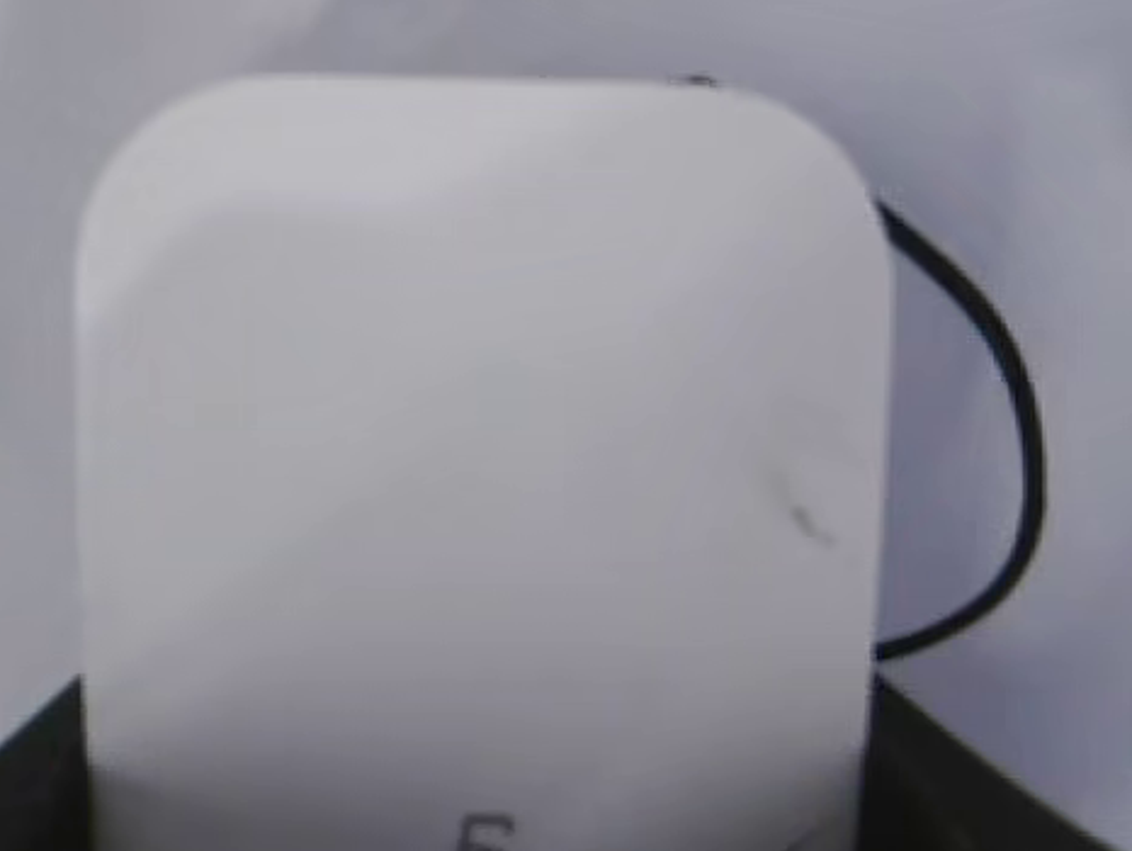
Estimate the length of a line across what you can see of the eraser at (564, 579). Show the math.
True size ~ 5.9 cm
Edge pixels: (86, 579), (875, 579)
Apparent size = 875 - 86 = 789 px
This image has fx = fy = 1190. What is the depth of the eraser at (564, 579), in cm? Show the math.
Depth = focal length * true size / apparent size = 1190 * 5.9 / 789 = 8.9 cm
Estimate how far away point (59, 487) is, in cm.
13.2
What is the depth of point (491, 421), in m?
0.087
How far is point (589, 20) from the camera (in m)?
0.118
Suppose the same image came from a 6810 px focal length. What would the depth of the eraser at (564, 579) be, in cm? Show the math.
Depth = focal length * true size / apparent size = 6810 * 5.9 / 789 = 50.9 cm
